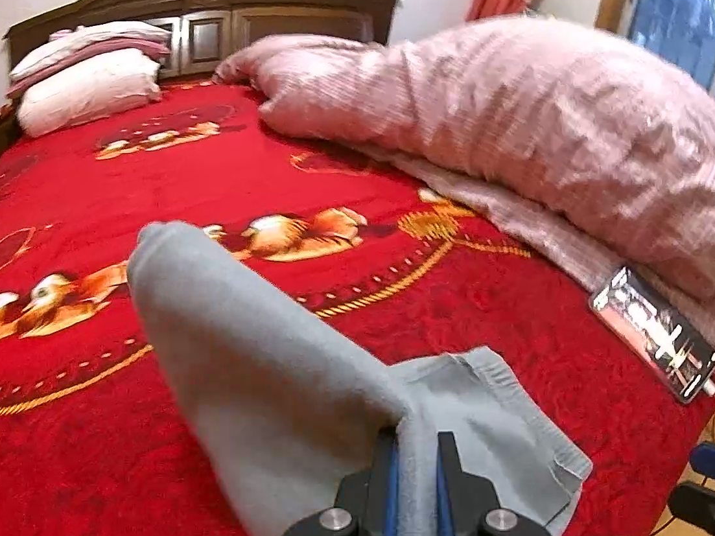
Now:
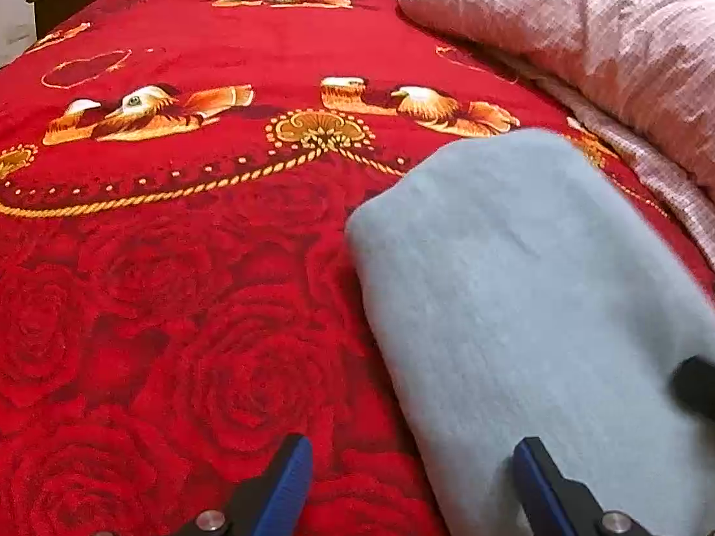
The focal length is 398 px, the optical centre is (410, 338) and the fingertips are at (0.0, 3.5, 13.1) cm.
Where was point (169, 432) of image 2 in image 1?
out of view
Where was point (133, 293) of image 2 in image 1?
[75, 468]
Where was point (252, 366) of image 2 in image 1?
[166, 509]
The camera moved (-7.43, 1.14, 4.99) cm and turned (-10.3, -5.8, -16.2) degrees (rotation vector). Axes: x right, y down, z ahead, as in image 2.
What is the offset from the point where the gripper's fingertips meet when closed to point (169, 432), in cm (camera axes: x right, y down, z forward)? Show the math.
Match in image 1: out of view, so can't triangulate
Depth ≈ 13.6 cm
Right of the camera ≈ -9.7 cm
Down from the camera ≈ 3.8 cm
Offset = (right, down, depth) − fingertips = (-9.7, 3.8, 13.6) − (0.0, 3.5, 13.1) = (-9.7, 0.3, 0.5) cm
Between the fingers? no
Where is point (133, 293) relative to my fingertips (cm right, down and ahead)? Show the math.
Match in image 1: (75, 468)
Lens distortion: too large to triangulate
Depth ≈ 16.0 cm
Right of the camera ≈ -13.6 cm
Down from the camera ≈ -2.2 cm
Offset = (right, down, depth) − fingertips = (-13.6, -2.2, 16.0) − (0.0, 3.5, 13.1) = (-13.6, -5.7, 2.9) cm
Between the fingers? no
